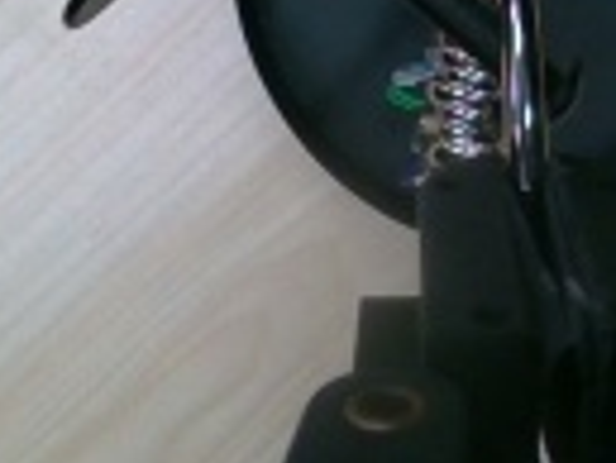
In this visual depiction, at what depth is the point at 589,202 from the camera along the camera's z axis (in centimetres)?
10.0

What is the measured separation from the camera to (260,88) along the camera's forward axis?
0.938ft

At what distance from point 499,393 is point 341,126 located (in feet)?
0.691

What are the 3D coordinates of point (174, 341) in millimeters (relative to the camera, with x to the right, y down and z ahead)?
(-37, 31, 308)

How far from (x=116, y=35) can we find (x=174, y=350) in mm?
91

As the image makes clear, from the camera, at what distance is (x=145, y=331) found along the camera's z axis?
1.010 feet

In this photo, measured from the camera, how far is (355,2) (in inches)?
10.87

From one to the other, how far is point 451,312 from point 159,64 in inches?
8.56

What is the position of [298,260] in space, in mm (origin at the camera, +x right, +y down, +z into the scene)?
(-2, 8, 298)

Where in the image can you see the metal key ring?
(513, 35)

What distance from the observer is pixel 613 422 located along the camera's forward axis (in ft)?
0.258

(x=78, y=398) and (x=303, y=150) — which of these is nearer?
(x=303, y=150)

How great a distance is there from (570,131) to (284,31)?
8.3 cm

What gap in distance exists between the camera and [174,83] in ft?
0.944

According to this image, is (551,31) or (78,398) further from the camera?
(78,398)

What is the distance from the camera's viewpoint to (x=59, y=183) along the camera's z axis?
29.8 cm

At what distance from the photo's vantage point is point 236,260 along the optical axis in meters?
0.300
